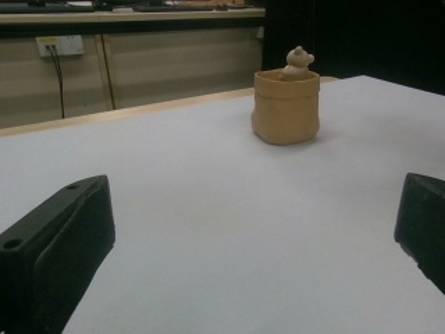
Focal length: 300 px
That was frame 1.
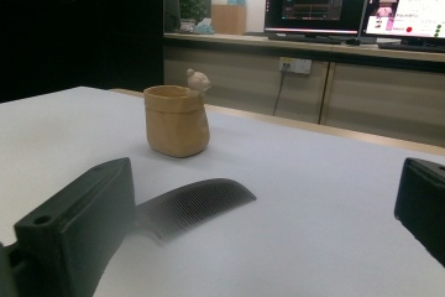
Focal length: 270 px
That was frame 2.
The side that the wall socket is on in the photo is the right.
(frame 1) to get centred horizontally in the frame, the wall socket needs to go right.
